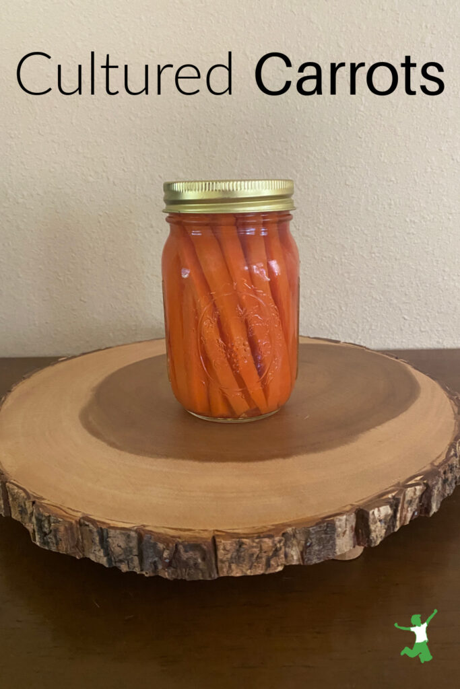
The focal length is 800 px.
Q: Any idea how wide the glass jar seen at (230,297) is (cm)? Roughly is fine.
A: 7cm
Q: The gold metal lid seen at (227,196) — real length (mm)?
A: 68mm
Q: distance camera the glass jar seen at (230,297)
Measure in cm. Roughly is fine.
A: 44cm
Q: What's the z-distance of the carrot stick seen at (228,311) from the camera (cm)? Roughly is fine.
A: 44cm
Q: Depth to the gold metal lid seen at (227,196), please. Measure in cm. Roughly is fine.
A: 42cm
